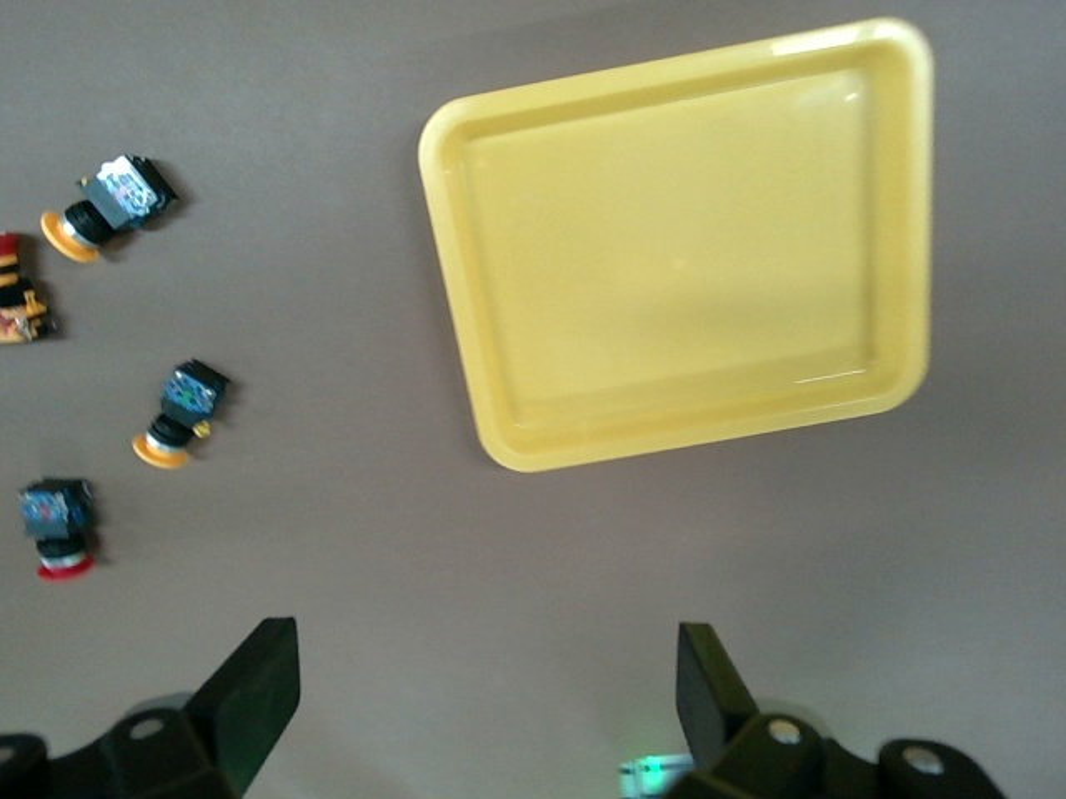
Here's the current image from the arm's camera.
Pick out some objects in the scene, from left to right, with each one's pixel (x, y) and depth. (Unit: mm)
1. small black toy figure: [24, 318], 459 mm
2. small black toy figure: [57, 511], 502 mm
3. small black toy figure: [125, 192], 426 mm
4. small black toy figure: [194, 392], 472 mm
5. yellow plastic tray: [693, 248], 468 mm

